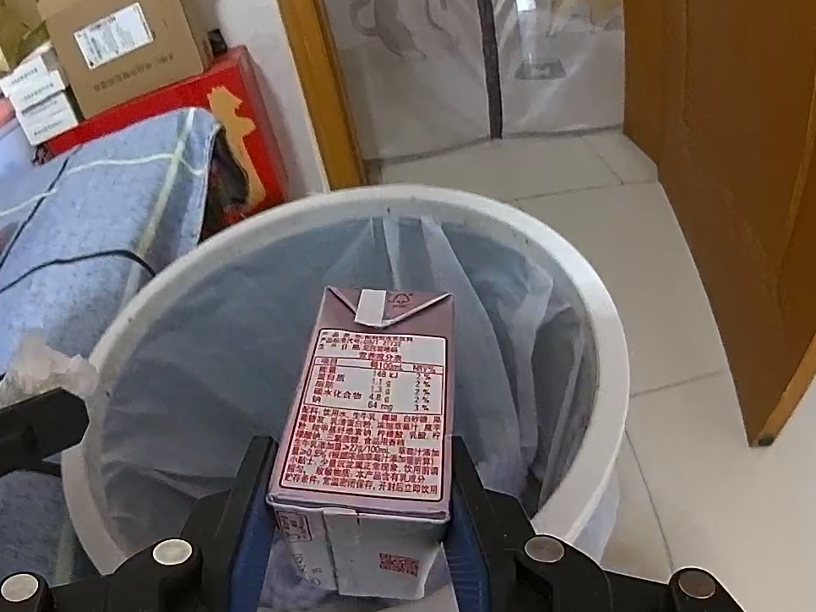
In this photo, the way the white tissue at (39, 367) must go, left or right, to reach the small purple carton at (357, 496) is right.
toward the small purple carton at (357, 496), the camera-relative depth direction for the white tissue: closer
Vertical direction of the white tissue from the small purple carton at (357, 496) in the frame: up
